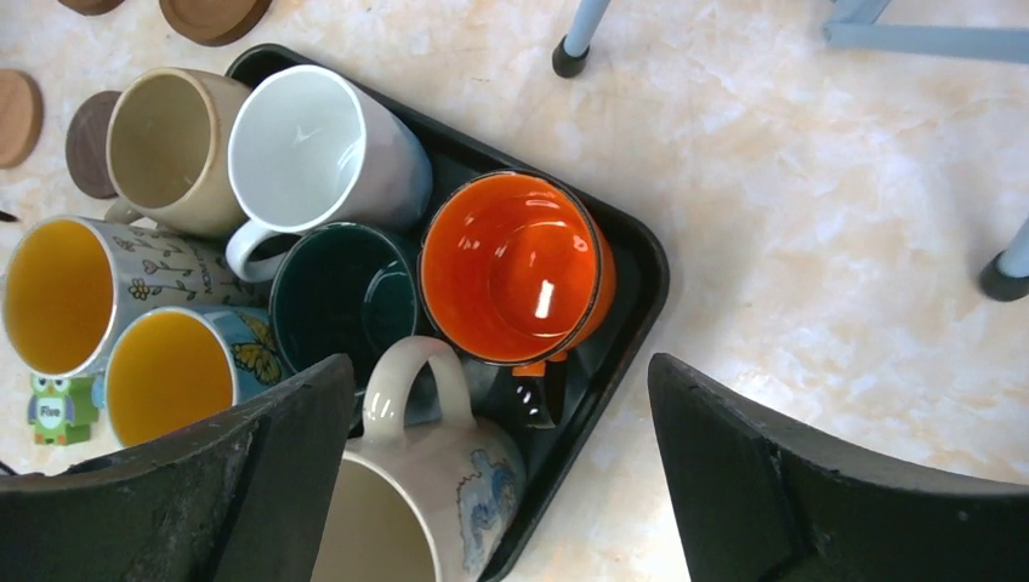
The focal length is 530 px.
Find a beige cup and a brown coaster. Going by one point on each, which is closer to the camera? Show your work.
Beige cup: at (172, 118), depth ≈ 31.6 cm
Brown coaster: at (87, 130), depth ≈ 43.6 cm
Compare the depths: 31.6 < 43.6
Answer: beige cup
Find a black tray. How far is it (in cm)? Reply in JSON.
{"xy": [466, 158], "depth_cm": 32.6}
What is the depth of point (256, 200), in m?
0.281
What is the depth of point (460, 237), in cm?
25.6
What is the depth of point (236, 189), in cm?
27.9
